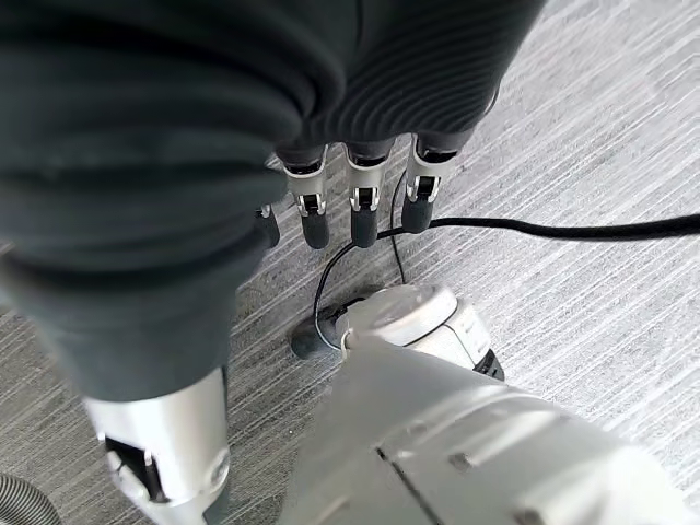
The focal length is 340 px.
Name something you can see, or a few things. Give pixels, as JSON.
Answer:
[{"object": "grey floor", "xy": [613, 131]}]

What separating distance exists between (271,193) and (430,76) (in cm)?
4.4

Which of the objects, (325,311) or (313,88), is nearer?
(313,88)

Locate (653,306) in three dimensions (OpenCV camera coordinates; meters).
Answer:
(0.539, 0.043, 0.583)

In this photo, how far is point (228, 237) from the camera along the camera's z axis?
0.212 feet

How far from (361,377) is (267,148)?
0.176 metres

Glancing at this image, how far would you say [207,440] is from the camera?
0.075m

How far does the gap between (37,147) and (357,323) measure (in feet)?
0.830

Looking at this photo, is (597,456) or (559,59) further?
(559,59)

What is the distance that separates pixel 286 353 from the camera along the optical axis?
0.612 meters

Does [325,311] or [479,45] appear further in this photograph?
[325,311]

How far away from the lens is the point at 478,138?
565mm

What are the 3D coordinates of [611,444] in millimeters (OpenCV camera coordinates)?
(99, 58, 123)

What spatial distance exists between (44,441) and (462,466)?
2.641 feet

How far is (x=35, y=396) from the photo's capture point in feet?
2.058

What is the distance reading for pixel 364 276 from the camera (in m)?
0.596

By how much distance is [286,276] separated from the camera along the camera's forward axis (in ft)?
1.955

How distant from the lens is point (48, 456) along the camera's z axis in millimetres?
636
